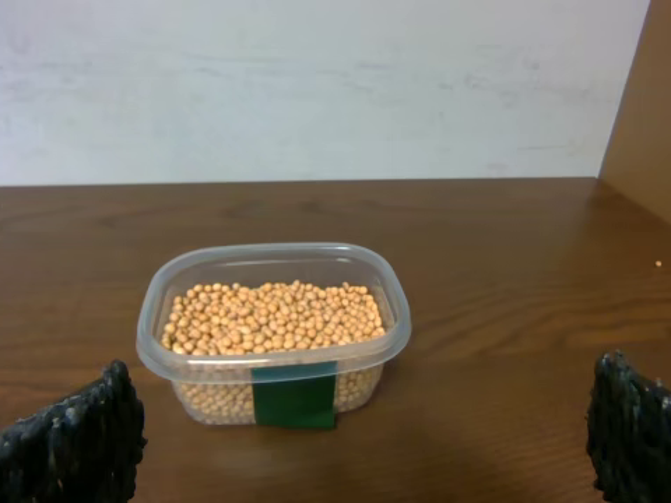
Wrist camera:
(1) What's the range from the camera to the green label at column 294, row 396? Tell me briefly.
Solution: I'd estimate 0.258 meters.
(2) How far apart, point to point, are pixel column 206, row 133 and the tub at column 195, row 299? Tell me briefly.
Solution: The distance is about 0.328 meters.
(3) Compute the norm of the vector from pixel column 101, row 267 to the green label at column 294, row 396. Tell me briefly.
Solution: approx 0.269 meters
(4) Roughly how much farther back than pixel column 664, row 266 is pixel column 338, row 116? Tell me briefly.
Solution: Pixel column 338, row 116 is 0.122 meters farther back.
(5) I need to know if the tub at column 195, row 299 is closer than 0.1 meters to the camera.
Solution: no
(6) Please compare pixel column 189, row 458 and pixel column 217, row 254 and say which is nearer to the camera. Tell me briefly.
Solution: Pixel column 189, row 458 is the nearer one.
(7) distance from camera to pixel column 101, row 267? Tell me briefly.
Solution: 0.432 meters from the camera.
(8) What's the depth of pixel column 206, row 133 in this frame? Tell me briefly.
Solution: Estimated at 0.566 meters.
